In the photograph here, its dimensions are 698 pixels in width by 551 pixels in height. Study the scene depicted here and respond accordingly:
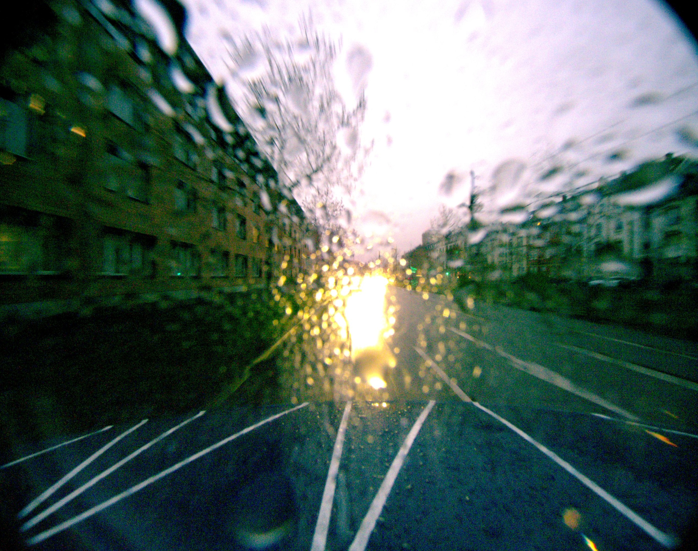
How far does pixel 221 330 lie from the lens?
679 centimetres

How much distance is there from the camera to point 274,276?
103 ft

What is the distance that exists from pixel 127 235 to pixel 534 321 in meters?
16.6

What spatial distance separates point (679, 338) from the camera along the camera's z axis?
220 inches

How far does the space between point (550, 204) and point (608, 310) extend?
59.6 metres

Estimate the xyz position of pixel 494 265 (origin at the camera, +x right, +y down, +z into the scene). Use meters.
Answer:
(40.26, -3.39, 68.32)

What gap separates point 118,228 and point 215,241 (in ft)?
24.4

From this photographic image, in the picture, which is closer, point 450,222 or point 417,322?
point 417,322

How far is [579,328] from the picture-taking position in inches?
296

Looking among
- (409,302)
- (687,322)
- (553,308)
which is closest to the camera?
(687,322)

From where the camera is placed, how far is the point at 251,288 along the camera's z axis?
946 inches

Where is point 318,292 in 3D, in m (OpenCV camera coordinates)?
(-2.85, 1.26, 22.28)

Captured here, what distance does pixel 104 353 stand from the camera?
4821 mm

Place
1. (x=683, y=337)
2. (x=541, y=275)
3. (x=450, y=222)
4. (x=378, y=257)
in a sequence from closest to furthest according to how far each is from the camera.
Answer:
(x=683, y=337) → (x=450, y=222) → (x=541, y=275) → (x=378, y=257)

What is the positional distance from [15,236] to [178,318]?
21.8 ft

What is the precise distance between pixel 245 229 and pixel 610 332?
24.2 m

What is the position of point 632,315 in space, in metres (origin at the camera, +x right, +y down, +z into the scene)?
(9.95, 1.31, 8.65)

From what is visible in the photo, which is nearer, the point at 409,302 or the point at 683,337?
the point at 683,337

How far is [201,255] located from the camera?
15.9 meters

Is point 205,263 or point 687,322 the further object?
point 205,263

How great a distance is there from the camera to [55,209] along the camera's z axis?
315 inches

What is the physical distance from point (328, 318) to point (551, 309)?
9069mm

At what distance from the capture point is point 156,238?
1214 cm
